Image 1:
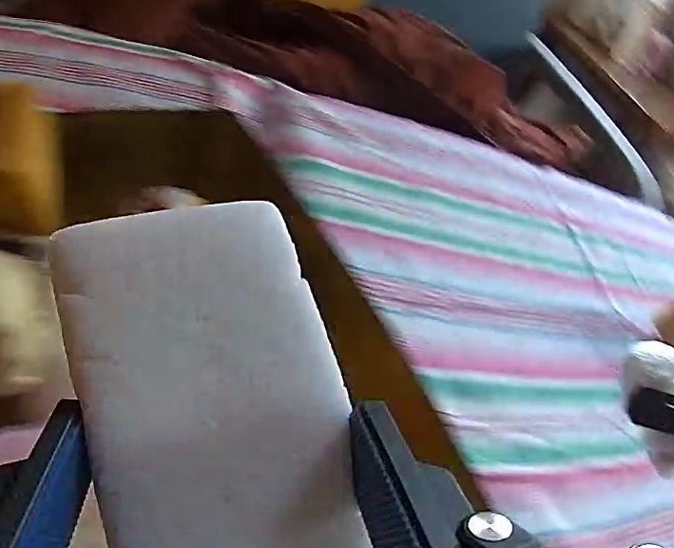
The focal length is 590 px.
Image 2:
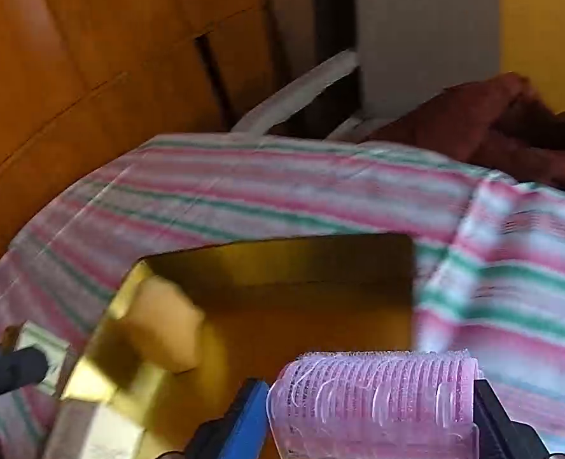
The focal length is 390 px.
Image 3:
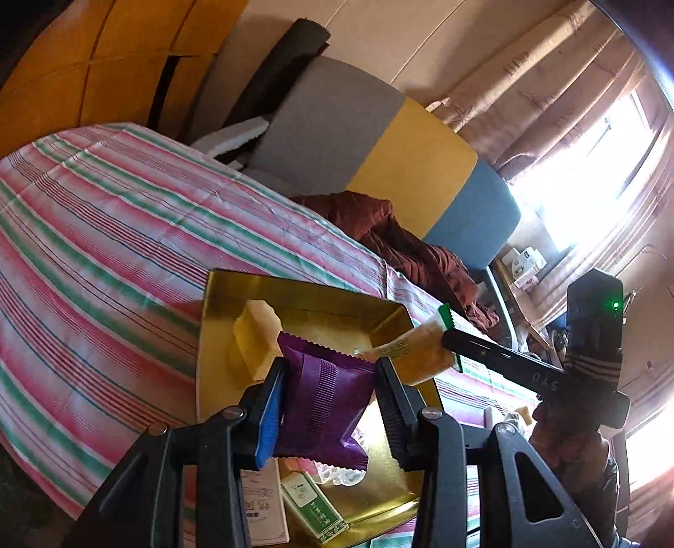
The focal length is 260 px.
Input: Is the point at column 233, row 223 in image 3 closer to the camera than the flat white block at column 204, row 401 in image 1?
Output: no
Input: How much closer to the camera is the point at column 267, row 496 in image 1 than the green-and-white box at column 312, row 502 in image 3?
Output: 2.2 inches
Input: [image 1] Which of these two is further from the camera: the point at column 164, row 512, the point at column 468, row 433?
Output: the point at column 468, row 433
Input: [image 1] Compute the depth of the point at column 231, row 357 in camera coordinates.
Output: 4.7 inches
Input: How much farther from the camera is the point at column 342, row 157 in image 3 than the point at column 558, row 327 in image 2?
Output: 24.7 inches
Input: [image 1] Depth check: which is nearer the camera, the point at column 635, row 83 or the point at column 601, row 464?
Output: the point at column 601, row 464
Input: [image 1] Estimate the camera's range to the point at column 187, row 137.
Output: 13.2 inches
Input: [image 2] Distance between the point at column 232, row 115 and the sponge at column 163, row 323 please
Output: 43.5 inches
